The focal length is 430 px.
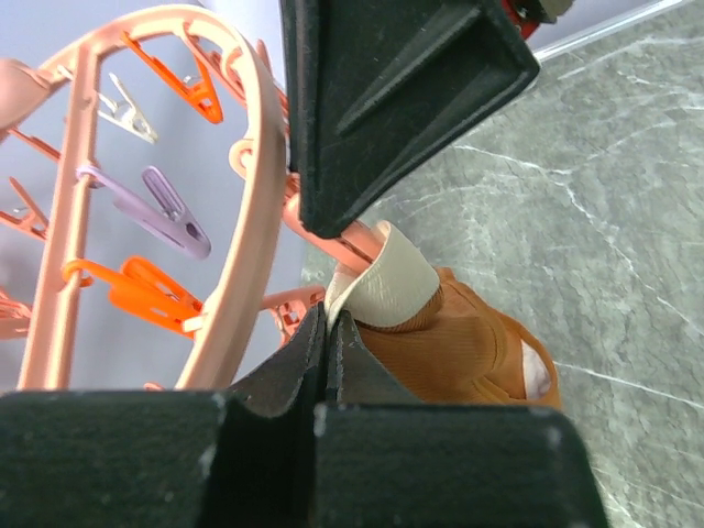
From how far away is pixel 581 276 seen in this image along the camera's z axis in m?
0.437

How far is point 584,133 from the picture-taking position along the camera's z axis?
494 millimetres

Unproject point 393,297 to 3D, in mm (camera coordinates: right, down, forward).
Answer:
(15, 11, 154)

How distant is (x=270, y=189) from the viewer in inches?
5.47

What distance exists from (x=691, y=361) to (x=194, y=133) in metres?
0.587

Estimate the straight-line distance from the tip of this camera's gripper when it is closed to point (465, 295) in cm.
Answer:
7.5

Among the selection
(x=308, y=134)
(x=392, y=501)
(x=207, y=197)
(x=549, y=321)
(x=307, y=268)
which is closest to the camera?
(x=392, y=501)

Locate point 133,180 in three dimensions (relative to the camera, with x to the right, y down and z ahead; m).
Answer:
(-0.242, -0.096, 0.477)

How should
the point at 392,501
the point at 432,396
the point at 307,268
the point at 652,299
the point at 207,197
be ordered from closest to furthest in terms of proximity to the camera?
1. the point at 392,501
2. the point at 432,396
3. the point at 652,299
4. the point at 207,197
5. the point at 307,268

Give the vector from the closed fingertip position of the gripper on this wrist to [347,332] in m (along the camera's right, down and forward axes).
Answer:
(0.005, 0.000, -0.031)

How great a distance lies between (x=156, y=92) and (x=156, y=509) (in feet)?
1.930

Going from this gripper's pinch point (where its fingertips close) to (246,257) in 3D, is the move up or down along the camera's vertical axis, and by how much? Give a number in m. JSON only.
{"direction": "up", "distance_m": 0.020}

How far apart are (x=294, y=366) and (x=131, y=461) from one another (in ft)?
0.205

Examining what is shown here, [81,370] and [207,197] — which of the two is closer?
[81,370]

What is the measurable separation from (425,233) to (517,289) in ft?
0.477

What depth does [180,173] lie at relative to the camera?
0.529 m

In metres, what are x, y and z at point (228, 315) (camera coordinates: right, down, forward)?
(-0.034, 0.013, 0.119)

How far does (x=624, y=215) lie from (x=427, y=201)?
0.232m

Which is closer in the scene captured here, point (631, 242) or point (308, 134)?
point (308, 134)

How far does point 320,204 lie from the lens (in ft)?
0.436

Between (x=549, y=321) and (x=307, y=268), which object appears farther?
(x=307, y=268)

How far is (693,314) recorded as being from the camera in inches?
14.70

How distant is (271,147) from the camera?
14.2 cm

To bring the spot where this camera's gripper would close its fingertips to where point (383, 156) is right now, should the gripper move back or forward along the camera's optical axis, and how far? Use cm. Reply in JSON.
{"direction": "back", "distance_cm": 2.1}

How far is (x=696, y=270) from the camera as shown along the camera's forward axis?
0.385 meters

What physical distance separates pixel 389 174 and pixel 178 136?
1.585ft

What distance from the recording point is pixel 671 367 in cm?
36.8
